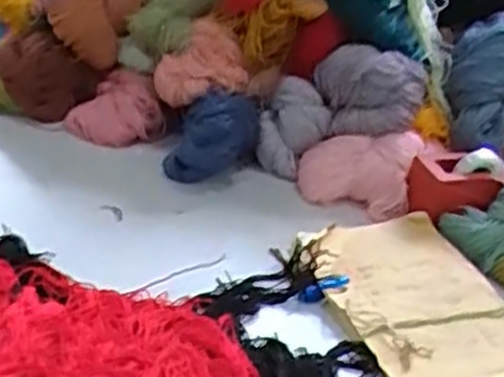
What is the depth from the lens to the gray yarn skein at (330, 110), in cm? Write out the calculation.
Opposite edges: (256, 151), (426, 73)
Physical span across the view ≈ 19.8 cm
Span in the image = sqrt((426 - 256)^2 + (151 - 73)^2) = 187 px
Focal length ≈ 780 px
Depth = focal length * physical span / span in the image = 780 * 19.8 / 187 = 82.6 cm
